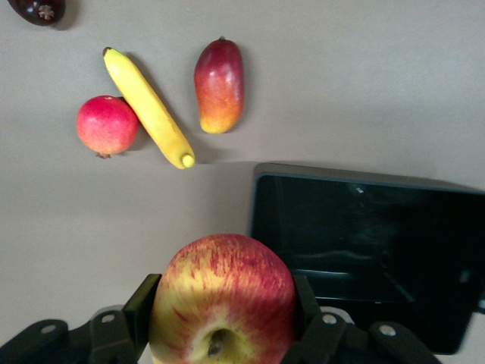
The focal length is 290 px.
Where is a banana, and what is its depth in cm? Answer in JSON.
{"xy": [135, 89], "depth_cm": 39.3}
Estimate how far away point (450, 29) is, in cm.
40.2
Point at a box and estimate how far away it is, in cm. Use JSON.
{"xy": [386, 246], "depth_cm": 50.4}
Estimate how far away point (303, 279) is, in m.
0.15
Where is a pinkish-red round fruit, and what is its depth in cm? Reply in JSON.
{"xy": [107, 123], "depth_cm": 37.7}
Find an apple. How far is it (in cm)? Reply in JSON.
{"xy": [224, 303], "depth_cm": 12.4}
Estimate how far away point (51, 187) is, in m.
0.48
